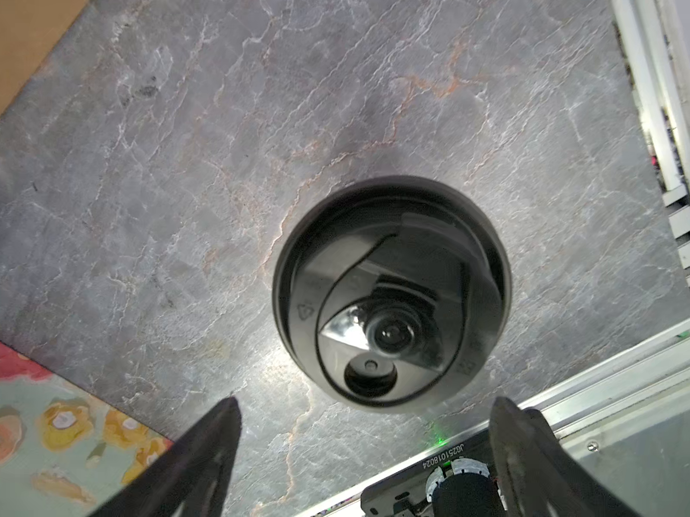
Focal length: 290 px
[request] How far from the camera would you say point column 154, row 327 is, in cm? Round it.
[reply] About 25 cm
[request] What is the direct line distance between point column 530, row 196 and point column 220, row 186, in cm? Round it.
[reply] About 22 cm
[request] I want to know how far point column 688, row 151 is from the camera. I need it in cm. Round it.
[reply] About 20 cm
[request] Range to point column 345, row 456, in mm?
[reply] About 288 mm
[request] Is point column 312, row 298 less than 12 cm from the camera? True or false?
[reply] True
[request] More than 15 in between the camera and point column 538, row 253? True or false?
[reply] False
